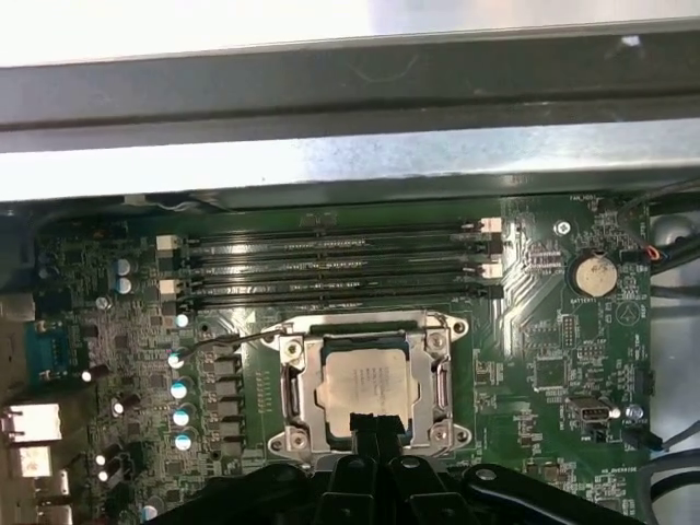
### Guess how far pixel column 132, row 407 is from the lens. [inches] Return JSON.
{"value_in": 8.6}

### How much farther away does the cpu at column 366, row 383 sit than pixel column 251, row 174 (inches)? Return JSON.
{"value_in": 5.8}

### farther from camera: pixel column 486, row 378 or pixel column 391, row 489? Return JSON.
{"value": "pixel column 486, row 378"}

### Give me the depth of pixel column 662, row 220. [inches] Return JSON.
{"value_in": 9.0}

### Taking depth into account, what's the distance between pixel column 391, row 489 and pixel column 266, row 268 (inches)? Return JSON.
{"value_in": 5.1}

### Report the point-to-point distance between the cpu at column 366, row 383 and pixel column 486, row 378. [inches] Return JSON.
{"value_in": 2.4}

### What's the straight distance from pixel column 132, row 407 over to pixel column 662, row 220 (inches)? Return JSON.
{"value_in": 11.6}

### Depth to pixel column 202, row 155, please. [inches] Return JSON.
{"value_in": 2.5}

